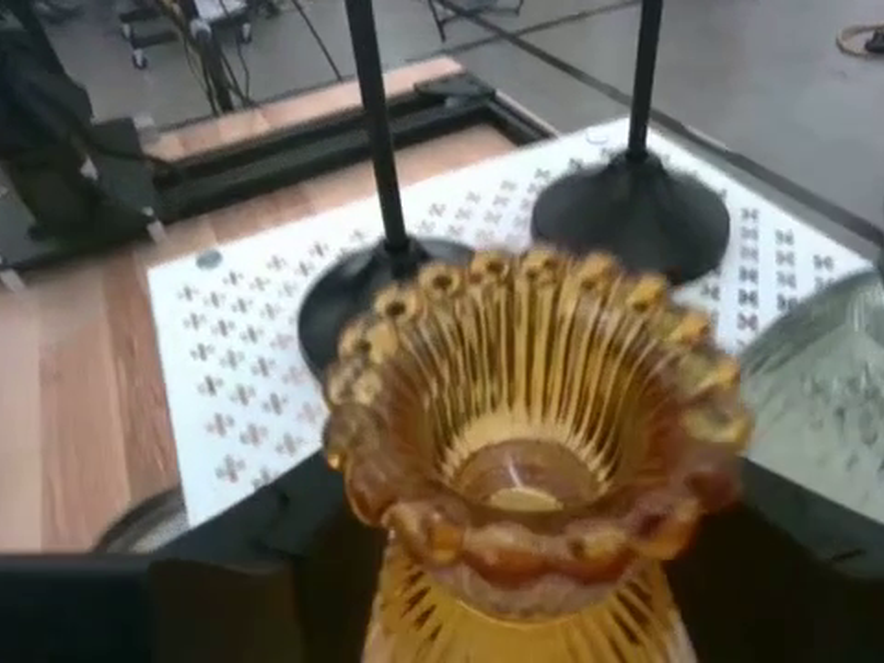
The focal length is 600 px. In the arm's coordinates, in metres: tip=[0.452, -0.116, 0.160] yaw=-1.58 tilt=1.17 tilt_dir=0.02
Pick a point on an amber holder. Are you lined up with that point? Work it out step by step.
Amber holder: pixel (540, 422)
Where the gripper would land if lowered vertically: (522, 440)
Offset right in the image: about 0.002 m
Offset up in the image: about -0.012 m (as if seen from straight overhead; perspective puts the point's pixel above the landing spot)
Image right, in the arm's axes = (cos(yaw), sin(yaw)) = (cos(-1.58), sin(-1.58)) = (-0.009, -1.000)
Image up, in the arm's axes = (-sin(yaw), cos(yaw)) = (1.000, -0.009)
Move = offset right * image right + offset up * image up = 0.002 * (-0.009, -1.000) + (-0.012) * (1.000, -0.009) = (-0.012, -0.002) m
Target = tip + move = (0.452, -0.116) + (-0.012, -0.002) = (0.440, -0.118) m
Distance to move = sqrt((-0.012)^2 + (-0.002)^2) = 0.012 m
Lined up (within 0.02 m)? 0.012 < 0.02, so yes
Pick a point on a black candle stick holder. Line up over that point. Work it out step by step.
Black candle stick holder: pixel (627, 209)
Where the gripper would land if lowered vertically: (522, 440)
Offset right in the image: about 0.042 m
Offset up in the image: about 0.105 m
Image right, in the arm's axes = (cos(yaw), sin(yaw)) = (cos(-1.58), sin(-1.58)) = (-0.009, -1.000)
Image up, in the arm's axes = (-sin(yaw), cos(yaw)) = (1.000, -0.009)
Move = offset right * image right + offset up * image up = 0.042 * (-0.009, -1.000) + 0.105 * (1.000, -0.009) = (0.105, -0.043) m
Target = tip + move = (0.452, -0.116) + (0.105, -0.043) = (0.557, -0.159) m
Distance to move = sqrt(0.105^2 + (-0.043)^2) = 0.113 m
Lined up before moving (within 0.02 m)? 0.113 >= 0.02, so no
